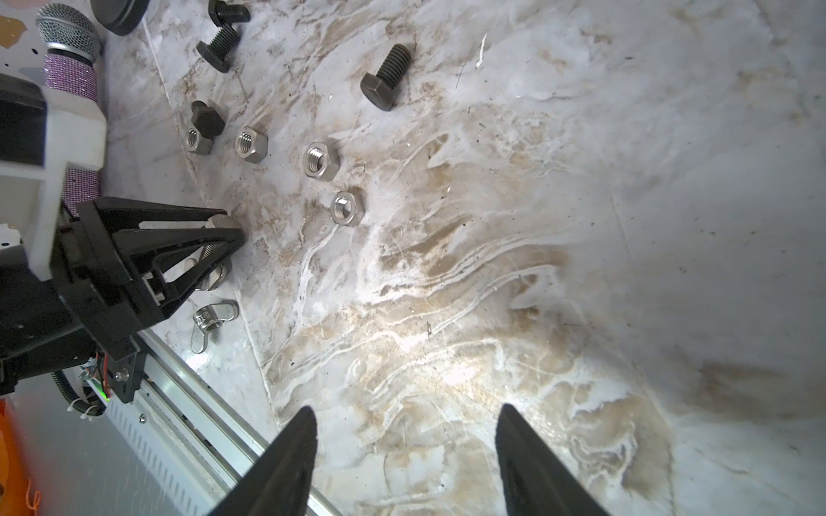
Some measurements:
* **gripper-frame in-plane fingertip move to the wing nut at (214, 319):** Left 17.2 cm and down 7.3 cm.
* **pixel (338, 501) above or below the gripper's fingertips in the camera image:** Below.
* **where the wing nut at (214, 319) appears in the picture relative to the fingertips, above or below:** Above.
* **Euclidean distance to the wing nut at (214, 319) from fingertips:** 23.5 cm.
